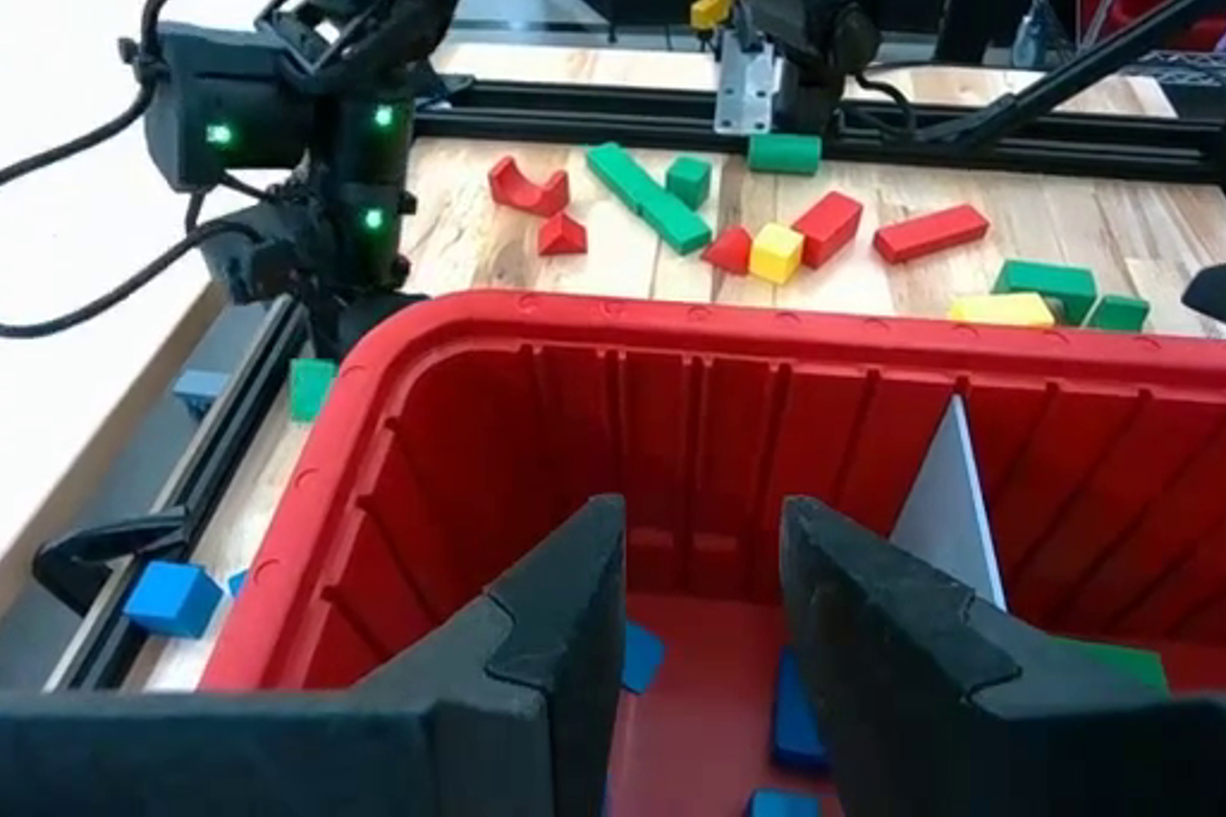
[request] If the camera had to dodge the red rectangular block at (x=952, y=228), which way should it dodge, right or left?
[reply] left
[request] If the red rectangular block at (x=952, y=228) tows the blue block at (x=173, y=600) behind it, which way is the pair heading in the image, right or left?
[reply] right
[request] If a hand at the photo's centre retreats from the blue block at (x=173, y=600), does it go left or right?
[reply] right
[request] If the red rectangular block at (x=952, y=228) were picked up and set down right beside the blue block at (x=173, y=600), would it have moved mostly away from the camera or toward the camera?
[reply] toward the camera
